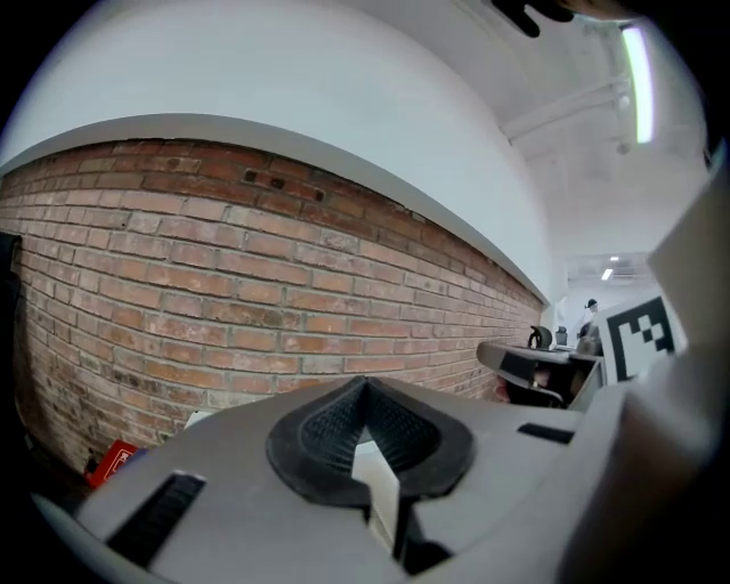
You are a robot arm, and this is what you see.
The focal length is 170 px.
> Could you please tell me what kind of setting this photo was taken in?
It was taken indoors, in a room with white upper walls and exposed brick.
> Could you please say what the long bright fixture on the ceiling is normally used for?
It is normally used to light the room.
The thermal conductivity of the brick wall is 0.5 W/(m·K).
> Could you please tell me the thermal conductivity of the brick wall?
0.5 W/(m·K)
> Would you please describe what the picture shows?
A wide-angle view from a gripper shows its grey body and dark ridged fingers in front of a brick wall, with a black-and-white square marker and a person in the background on the right.
> I'm checking: the surface at 462,269 further than 30 centimetres from the camera?
Yes
> Which has more distance from the camera: the brick wall located at 228,297 or the surface at 405,179? Tell me briefly.
Looks like the surface at 405,179.
